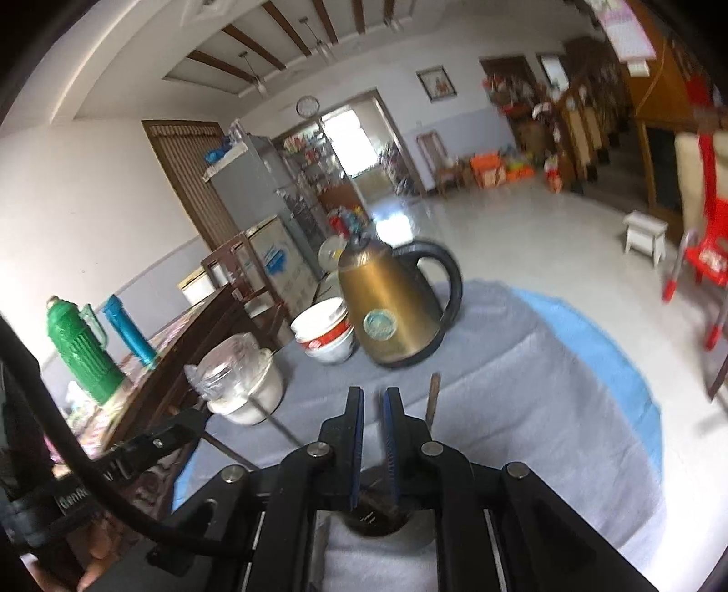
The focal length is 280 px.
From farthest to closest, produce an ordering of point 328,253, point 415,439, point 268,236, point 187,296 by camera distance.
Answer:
point 328,253 > point 268,236 > point 187,296 > point 415,439

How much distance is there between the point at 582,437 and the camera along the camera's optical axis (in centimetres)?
24.0

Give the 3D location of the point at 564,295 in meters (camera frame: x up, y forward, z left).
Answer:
(0.138, 1.244, -1.064)

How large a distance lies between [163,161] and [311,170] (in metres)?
2.63

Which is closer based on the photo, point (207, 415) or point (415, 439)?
point (415, 439)

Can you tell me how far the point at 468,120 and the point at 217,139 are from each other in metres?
3.78

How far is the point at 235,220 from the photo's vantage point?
270.1cm

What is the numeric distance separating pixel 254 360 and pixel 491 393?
1.447 feet

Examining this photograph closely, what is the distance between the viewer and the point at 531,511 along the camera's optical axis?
0.05m

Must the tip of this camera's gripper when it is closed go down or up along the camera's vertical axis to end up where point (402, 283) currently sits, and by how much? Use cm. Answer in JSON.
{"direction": "up", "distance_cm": 9.5}

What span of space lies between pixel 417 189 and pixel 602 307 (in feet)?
12.56

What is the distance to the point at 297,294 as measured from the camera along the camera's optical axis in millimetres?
2310

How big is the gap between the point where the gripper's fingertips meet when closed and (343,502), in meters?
0.06

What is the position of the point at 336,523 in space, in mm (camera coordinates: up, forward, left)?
(-268, 299, 42)

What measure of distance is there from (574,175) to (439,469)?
3308mm

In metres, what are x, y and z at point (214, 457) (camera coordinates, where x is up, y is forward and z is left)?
(-0.303, 0.500, 0.343)

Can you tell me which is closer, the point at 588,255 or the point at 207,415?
the point at 207,415

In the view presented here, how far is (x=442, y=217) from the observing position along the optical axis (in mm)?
3098

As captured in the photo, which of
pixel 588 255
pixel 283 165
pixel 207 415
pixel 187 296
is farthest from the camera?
pixel 283 165

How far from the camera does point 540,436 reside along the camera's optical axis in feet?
0.90

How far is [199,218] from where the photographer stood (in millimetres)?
2228

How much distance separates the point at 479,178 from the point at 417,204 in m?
1.08

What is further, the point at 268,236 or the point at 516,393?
the point at 268,236

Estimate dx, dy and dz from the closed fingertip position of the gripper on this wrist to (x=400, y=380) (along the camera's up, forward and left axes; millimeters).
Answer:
(-65, 345, -54)

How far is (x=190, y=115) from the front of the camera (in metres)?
2.24

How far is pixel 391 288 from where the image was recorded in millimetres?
434

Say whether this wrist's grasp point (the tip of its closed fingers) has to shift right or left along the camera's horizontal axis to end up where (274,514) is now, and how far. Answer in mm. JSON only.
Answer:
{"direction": "left", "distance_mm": 25}
